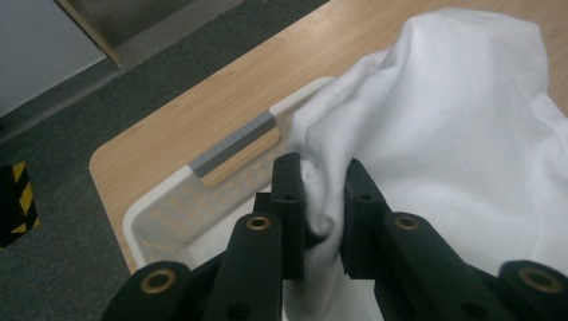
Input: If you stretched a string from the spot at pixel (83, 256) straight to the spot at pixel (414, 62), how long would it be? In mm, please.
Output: About 1129mm apart.
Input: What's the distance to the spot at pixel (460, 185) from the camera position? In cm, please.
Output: Looks like 9.8cm.
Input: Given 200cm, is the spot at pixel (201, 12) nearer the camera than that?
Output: yes
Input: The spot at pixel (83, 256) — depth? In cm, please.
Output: Its depth is about 92.6cm.
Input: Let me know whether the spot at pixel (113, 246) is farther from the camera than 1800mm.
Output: no
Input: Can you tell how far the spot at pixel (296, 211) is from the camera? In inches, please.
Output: I'd estimate 3.0in.
